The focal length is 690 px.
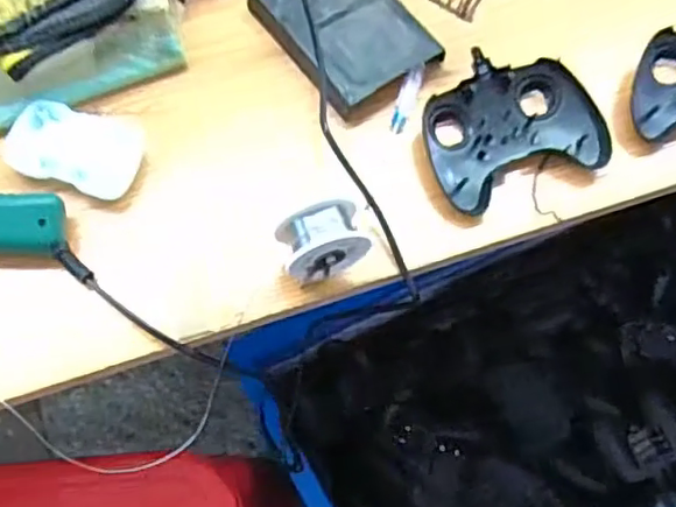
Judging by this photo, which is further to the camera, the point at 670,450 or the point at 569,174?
the point at 670,450

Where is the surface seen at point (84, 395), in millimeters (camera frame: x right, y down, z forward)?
(-433, 245, 1135)

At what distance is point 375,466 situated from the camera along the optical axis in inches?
32.03

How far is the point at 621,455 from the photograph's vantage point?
0.821 meters

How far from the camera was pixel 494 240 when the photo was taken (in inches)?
18.75

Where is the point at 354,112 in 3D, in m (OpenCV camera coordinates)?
(0.010, -0.097, 0.508)

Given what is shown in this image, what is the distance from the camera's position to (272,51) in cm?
53.3

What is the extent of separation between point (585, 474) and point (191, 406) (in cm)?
63.0

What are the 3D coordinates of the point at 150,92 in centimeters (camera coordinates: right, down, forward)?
(-13.8, -11.5, 51.2)

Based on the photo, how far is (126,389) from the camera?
1.134 metres

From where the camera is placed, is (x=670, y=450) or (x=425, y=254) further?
(x=670, y=450)

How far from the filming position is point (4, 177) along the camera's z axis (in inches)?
18.13

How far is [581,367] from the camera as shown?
2.896ft

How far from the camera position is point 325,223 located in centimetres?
42.3

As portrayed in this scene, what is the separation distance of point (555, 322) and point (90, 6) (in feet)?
2.224

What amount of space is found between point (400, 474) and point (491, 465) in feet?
0.350

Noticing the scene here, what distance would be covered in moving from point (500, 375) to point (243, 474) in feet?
1.154

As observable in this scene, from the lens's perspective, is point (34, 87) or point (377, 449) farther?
point (377, 449)

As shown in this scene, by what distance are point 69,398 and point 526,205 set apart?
0.918 m

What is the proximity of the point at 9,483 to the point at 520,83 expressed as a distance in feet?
1.760

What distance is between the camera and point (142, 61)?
0.510m
